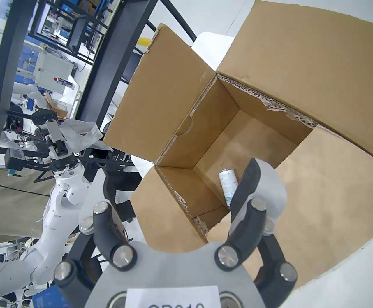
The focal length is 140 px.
Prompt: How far does the small white tube at (227, 184) lie from the point of view of this shot? I need it in metres.
Response: Around 0.342 m

Prompt: Tell me by how much the spot at pixel (191, 36) is farther from the camera than the spot at pixel (82, 179). I need it in metres.
Response: Around 0.197 m

Prompt: Which is farther away in this picture, the spot at pixel (199, 6) or the spot at pixel (61, 239)?
Response: The spot at pixel (199, 6)

Prompt: Can you tell how far the spot at pixel (168, 239) is from the camera? I need it in metres.
Response: Around 0.283 m

Prompt: In this picture, how far from the camera is the spot at pixel (205, 48)? I need it in metres.
Response: Around 0.502 m

Prompt: Estimate how far from the lens the spot at pixel (191, 212) is. I need it in metres.
Response: Around 0.280 m

Prompt: Say how far the spot at pixel (191, 212) is from the small white tube at (227, 184). I need it in metres.
Response: Around 0.118 m

Prompt: If I drew a straight line from the spot at pixel (199, 6) to the spot at pixel (61, 239), how long would it be? I need it in metres.
Response: Around 2.032 m

